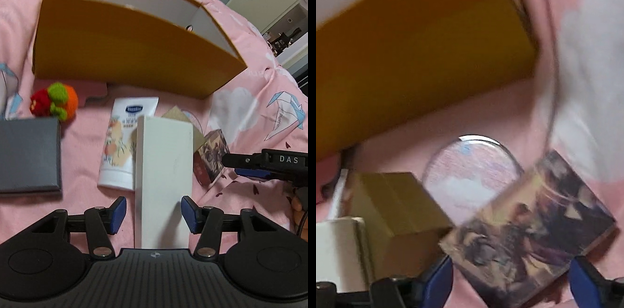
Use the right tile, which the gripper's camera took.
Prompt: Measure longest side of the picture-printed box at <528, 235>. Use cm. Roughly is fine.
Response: Around 9 centimetres.

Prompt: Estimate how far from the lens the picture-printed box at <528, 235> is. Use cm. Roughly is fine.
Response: Around 19 centimetres.

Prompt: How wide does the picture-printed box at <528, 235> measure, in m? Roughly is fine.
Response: Around 0.06 metres.

